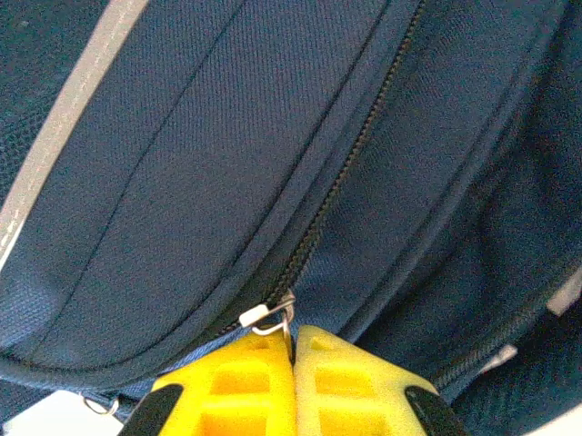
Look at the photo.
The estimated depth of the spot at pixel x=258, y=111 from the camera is 8.0 centimetres.
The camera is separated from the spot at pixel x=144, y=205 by 8.2 centimetres.
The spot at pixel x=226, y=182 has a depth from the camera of 8.1 centimetres.
